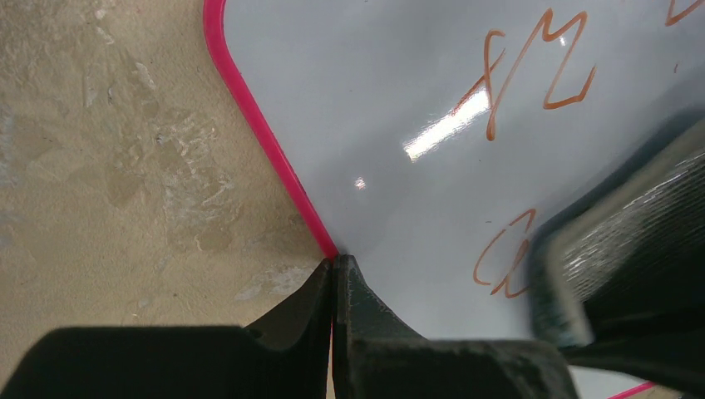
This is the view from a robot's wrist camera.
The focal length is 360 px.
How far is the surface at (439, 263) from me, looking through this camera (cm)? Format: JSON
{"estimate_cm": 15.8}
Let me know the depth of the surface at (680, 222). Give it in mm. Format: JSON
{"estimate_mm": 143}
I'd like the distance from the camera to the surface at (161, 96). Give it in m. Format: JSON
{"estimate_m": 0.113}
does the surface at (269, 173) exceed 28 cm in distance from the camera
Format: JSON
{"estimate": false}
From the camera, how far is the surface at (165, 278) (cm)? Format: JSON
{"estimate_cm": 14.3}
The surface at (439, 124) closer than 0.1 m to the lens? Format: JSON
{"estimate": false}
